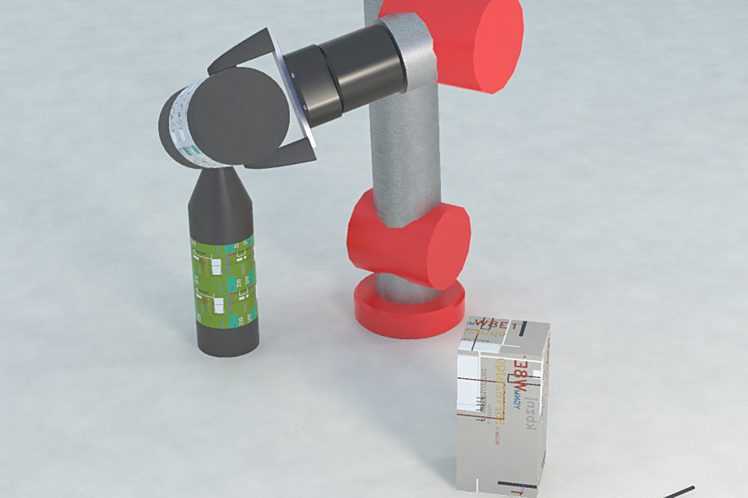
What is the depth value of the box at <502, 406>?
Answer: 1.59 m
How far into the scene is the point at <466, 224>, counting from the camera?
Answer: 1.95 m
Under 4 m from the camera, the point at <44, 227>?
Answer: yes
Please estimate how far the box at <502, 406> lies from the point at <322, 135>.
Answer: 1.05 m
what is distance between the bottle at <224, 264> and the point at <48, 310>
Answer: 0.30 m
